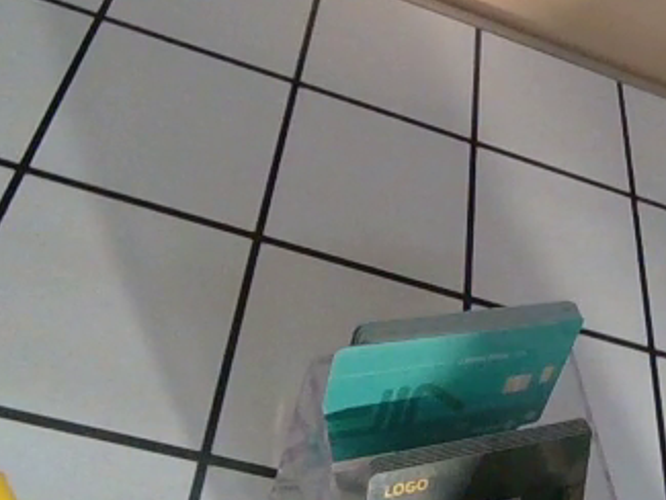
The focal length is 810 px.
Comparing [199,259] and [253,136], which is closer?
[199,259]

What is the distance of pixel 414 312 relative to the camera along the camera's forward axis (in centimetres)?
35.9

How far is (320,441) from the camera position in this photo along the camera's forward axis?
0.256 m

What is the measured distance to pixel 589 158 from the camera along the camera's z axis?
17.80 inches

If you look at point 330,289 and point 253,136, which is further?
point 253,136

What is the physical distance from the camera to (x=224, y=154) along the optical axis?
0.376 metres

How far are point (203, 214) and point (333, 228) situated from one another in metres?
0.058

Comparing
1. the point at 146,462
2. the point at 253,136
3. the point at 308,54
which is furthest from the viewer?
the point at 308,54

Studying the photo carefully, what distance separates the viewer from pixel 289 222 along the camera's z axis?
1.199ft

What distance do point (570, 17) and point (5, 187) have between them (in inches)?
14.22

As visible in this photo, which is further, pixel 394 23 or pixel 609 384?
pixel 394 23

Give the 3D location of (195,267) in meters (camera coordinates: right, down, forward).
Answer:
(-0.055, 0.007, 0.339)

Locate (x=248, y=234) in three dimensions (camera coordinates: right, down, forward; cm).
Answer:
(-3.6, -0.7, 35.6)

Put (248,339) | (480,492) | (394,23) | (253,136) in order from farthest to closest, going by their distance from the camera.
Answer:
(394,23) > (253,136) > (248,339) > (480,492)

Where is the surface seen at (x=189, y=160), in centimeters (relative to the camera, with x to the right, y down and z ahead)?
(-6.3, -4.0, 36.7)

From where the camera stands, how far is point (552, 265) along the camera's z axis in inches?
15.68

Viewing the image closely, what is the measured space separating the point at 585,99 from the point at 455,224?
150mm

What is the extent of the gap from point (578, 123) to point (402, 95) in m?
0.113

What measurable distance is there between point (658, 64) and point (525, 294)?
24.7cm

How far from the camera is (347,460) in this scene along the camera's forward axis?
24.9 cm

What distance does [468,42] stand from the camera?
477 mm

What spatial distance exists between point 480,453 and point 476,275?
0.435 feet

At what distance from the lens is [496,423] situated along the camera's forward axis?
0.295 metres
